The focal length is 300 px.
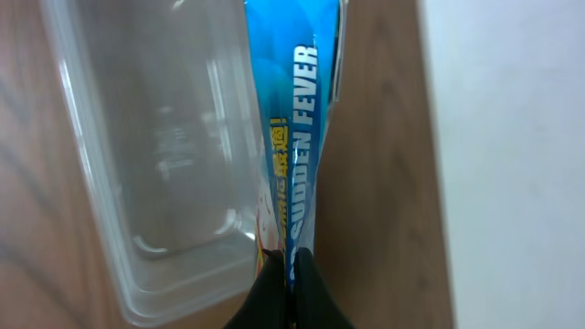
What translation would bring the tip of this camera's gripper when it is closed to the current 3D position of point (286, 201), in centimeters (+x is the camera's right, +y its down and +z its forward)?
(-0.1, -2.4, -1.1)

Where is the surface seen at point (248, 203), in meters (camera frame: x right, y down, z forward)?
(-0.048, 0.046, 0.343)

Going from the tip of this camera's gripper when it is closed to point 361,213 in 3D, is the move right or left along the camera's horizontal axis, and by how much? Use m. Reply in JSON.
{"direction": "right", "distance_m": 0.104}

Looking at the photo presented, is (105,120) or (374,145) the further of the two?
(374,145)

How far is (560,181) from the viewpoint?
36.7 cm

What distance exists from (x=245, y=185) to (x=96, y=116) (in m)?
0.160

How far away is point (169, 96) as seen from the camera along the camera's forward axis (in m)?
0.298

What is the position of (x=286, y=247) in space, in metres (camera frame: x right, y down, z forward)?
(-0.001, 0.024, 0.084)

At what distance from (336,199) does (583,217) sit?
0.295m

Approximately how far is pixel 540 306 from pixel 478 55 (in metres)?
0.368

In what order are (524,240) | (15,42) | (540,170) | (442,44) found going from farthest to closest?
(442,44) → (524,240) → (540,170) → (15,42)

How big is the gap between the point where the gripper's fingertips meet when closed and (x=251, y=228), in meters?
0.260

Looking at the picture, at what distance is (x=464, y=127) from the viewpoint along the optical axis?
45.5 cm

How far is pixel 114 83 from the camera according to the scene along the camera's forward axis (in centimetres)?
27.4

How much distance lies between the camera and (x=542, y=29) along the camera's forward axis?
13.82 inches

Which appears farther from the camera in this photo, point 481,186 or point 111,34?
point 481,186

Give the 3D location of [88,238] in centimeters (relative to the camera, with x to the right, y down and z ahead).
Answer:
(-18.5, 6.9, 26.9)

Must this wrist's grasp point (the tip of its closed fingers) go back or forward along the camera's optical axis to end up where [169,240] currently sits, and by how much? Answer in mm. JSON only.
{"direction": "forward", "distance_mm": 209}

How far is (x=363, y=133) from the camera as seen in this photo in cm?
42.4

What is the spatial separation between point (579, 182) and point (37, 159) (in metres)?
0.571

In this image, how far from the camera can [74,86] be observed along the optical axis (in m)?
0.260

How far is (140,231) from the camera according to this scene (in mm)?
290

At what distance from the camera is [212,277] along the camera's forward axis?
1.073ft

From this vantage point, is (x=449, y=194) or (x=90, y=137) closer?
(x=90, y=137)

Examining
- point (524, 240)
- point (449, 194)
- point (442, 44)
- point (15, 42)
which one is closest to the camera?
point (15, 42)

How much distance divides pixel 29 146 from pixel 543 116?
1.810 ft

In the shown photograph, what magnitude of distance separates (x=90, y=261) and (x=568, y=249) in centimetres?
54.9
